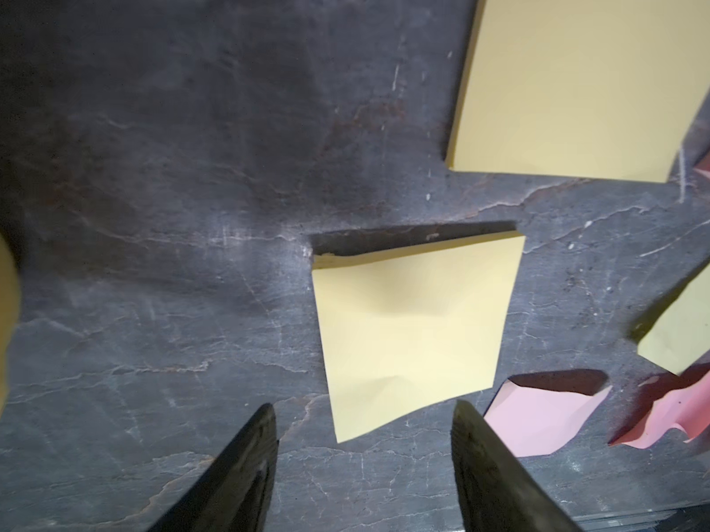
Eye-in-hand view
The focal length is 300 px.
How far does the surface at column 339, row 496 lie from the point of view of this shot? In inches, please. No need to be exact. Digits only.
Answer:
8
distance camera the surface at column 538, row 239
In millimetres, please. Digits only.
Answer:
110
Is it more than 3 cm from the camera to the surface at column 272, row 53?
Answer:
yes
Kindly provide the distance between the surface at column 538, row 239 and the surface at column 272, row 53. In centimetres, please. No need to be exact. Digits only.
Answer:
10
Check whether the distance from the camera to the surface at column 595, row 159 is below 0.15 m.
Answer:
yes
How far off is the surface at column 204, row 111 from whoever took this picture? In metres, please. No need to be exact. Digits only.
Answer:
0.07
